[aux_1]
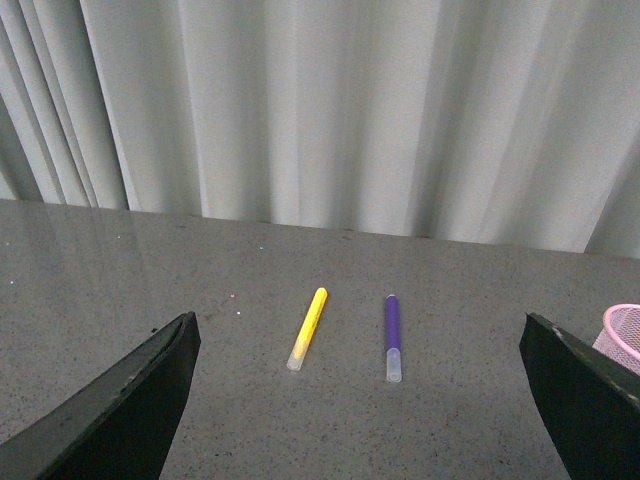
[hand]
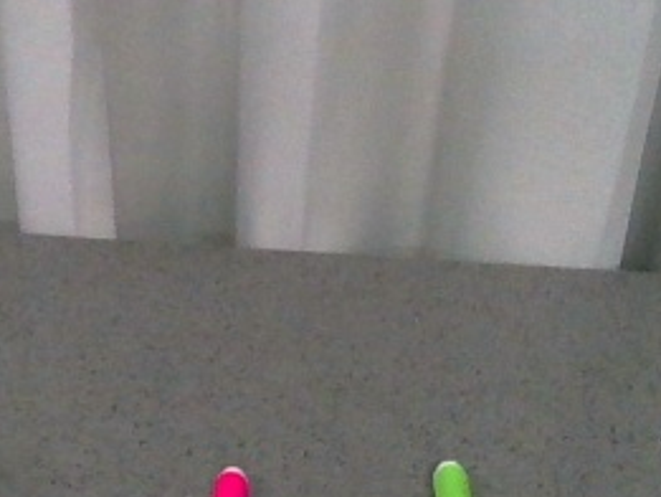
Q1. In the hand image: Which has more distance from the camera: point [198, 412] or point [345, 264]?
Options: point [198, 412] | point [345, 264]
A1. point [345, 264]

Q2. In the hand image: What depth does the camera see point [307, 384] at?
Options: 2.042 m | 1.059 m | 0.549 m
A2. 0.549 m

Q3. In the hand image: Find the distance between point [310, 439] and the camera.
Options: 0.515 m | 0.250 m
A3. 0.515 m

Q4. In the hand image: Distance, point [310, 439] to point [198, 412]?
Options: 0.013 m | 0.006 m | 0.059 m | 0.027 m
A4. 0.059 m

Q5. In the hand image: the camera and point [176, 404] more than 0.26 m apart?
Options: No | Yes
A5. Yes

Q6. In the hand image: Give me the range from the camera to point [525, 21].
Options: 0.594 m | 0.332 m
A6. 0.594 m

